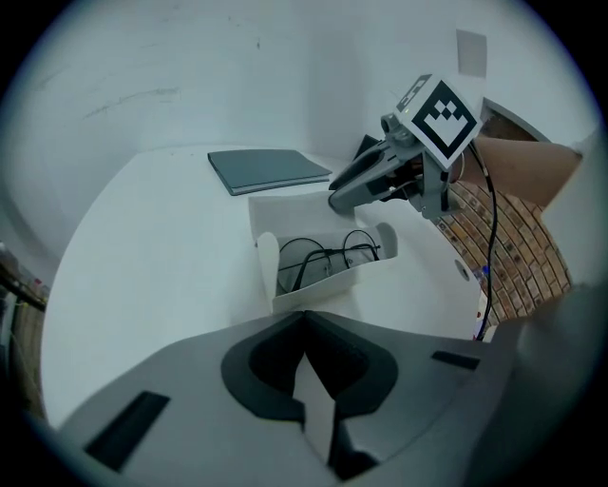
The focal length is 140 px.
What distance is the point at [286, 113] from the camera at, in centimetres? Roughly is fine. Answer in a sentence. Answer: From the lens, the point at [286, 113] is about 32 cm away.
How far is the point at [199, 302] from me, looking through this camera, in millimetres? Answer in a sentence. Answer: The point at [199, 302] sits 99 mm from the camera.
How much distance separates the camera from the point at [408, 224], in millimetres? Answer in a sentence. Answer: From where the picture was taken, the point at [408, 224] is about 310 mm away.
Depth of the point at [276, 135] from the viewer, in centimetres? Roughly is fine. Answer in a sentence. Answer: The estimated depth of the point at [276, 135] from the camera is 36 cm.
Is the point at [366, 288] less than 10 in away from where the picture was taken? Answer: Yes.
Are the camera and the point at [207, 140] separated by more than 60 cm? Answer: No.
